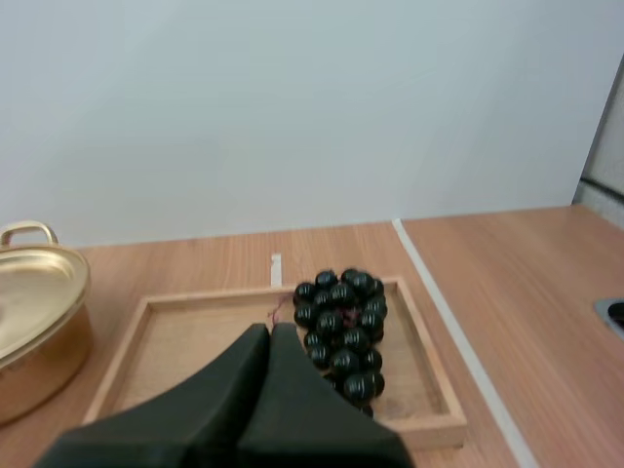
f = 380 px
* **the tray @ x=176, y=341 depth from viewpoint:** 0.340 m.
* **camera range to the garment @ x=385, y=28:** Garment not visible.
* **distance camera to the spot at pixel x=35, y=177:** 0.450 m.
